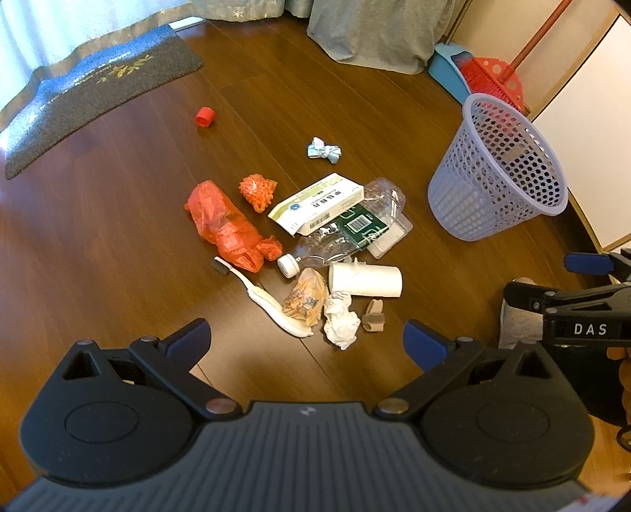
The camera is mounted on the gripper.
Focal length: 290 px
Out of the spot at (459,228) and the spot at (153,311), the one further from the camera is the spot at (459,228).
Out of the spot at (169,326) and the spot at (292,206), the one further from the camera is the spot at (292,206).
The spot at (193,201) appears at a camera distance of forty-one centimetres.
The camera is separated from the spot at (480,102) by thirty-eight centimetres.
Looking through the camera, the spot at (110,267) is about thirty-nine centimetres away.
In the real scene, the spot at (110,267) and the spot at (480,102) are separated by sixty-six centimetres, point to point.
